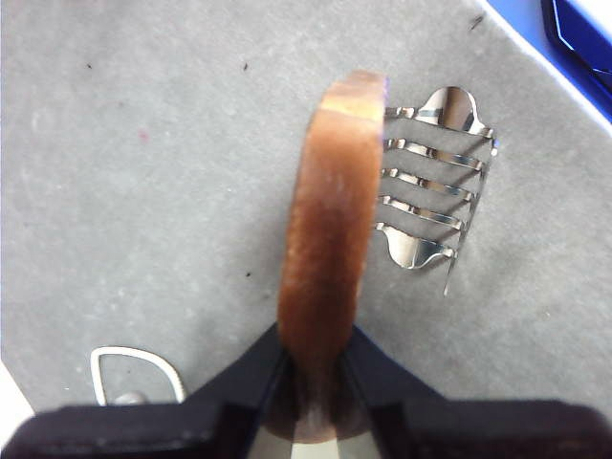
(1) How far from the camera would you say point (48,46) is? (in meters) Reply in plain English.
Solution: The distance from the camera to point (48,46) is 0.429 meters.
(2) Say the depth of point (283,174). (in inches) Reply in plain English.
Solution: The depth of point (283,174) is 12.9 inches.
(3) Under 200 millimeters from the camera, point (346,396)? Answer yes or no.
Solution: yes
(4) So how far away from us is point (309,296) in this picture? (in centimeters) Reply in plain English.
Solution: Looking through the camera, point (309,296) is about 8.9 centimeters away.
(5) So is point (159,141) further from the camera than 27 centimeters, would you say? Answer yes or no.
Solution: yes
